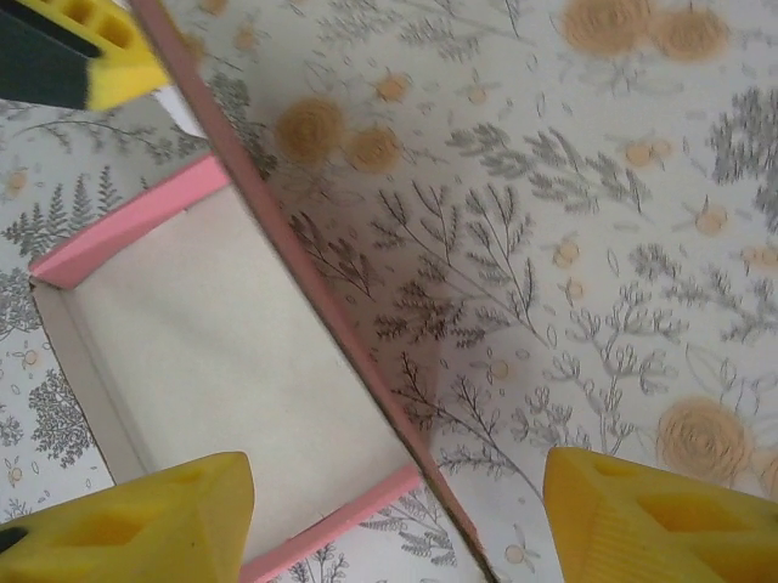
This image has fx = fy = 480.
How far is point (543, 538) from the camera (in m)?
0.23
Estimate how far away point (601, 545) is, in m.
0.07
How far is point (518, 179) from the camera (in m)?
0.25
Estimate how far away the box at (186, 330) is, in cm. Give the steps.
Actual span ~ 20.7 cm
Edge pixels: (112, 212), (321, 545)
Apparent span = sqrt((321 - 112)**2 + (545 - 212)**2) = 393 px
Depth = focal length * actual span / apparent span = 480 * 20.7 / 393 = 25.3 cm
